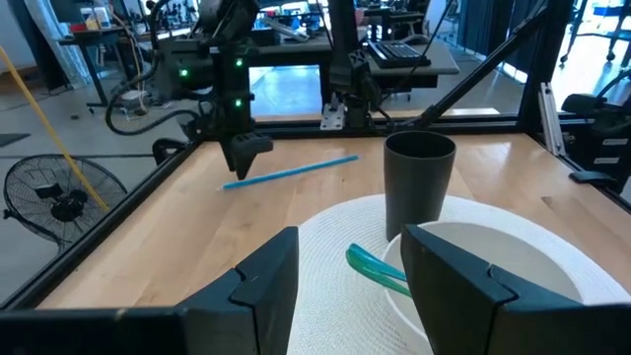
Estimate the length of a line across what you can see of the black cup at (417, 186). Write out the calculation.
Physical span ~ 6.5 cm
Opposite edges: (385, 186), (447, 186)
Apparent span = 447 - 385 = 62 px
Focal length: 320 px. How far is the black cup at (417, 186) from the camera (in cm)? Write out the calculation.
Distance from the camera = focal length * physical span / apparent span = 320 * 6.5 / 62 = 33.5 cm
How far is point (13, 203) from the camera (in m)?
1.527
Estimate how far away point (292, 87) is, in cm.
394.9
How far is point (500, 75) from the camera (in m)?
3.765
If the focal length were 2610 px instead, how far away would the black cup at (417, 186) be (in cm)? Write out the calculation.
Distance from the camera = focal length * physical span / apparent span = 2610 * 6.5 / 62 = 273.6 cm
